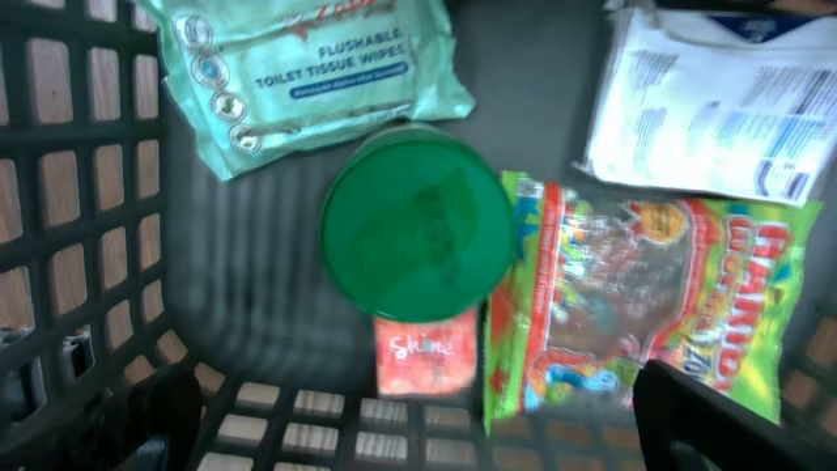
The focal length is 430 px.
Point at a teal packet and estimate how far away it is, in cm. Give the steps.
Pixel: (297, 72)
Endpoints: (171, 93), (449, 19)
Apparent size = √((449 − 171)² + (93 − 19)²) = 288 px
Real size ≈ 12.3 cm
Distance = focal length × real size ÷ apparent size = 430 × 12.3 ÷ 288 = 18.4 cm
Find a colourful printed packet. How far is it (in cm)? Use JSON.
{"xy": [646, 280], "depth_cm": 21.6}
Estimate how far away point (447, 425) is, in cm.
23.1
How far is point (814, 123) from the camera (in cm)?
19.9
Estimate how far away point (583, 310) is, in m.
0.220
